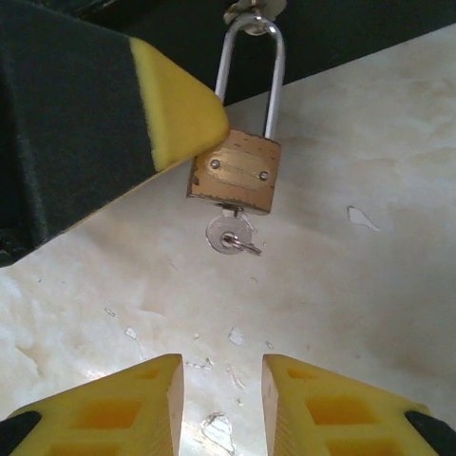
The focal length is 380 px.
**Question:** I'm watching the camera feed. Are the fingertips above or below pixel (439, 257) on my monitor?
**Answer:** below

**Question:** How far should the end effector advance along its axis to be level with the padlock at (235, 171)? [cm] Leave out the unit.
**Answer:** 5.4

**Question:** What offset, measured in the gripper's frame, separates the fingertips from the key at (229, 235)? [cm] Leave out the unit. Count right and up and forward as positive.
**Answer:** [0.3, 1.4, 4.9]

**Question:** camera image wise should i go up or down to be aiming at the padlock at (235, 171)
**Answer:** up

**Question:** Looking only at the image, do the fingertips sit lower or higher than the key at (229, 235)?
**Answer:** lower

